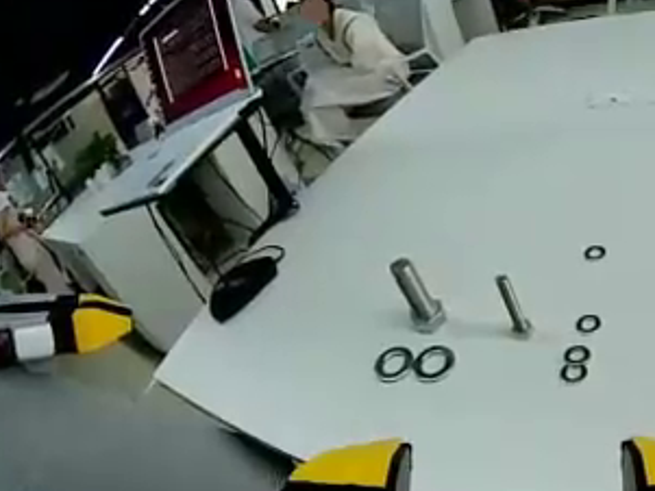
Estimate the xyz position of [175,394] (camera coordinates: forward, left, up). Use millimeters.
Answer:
(542, 205, -179)

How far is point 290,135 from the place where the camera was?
132.72 inches

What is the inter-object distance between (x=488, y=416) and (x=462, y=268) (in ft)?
0.567

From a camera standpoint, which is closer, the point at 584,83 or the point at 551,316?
the point at 551,316

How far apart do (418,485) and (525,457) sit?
76 mm

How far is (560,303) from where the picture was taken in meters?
0.332

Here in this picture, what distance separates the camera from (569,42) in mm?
855

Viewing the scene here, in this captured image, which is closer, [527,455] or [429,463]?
[527,455]

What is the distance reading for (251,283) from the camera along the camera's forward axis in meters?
0.599

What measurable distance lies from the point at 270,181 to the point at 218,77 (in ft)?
1.003

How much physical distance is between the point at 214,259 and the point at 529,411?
2651 mm

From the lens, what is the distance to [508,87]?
77.1 centimetres

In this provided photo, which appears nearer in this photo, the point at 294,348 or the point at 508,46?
the point at 294,348

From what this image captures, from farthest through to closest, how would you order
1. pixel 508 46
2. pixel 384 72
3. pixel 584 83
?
pixel 384 72 → pixel 508 46 → pixel 584 83

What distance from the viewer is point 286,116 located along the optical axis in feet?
11.084

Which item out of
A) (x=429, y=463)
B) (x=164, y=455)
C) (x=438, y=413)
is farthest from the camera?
(x=164, y=455)

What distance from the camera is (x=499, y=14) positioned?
3864mm

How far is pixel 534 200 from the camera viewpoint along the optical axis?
1.500 ft

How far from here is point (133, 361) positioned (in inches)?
106.84

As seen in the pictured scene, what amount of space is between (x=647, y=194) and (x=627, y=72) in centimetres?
37.7

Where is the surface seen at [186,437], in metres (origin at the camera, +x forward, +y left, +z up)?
(0.463, 0.172, -0.202)

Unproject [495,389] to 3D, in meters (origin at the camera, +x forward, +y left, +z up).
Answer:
(0.306, -0.116, -0.106)

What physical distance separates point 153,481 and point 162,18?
2.809 ft
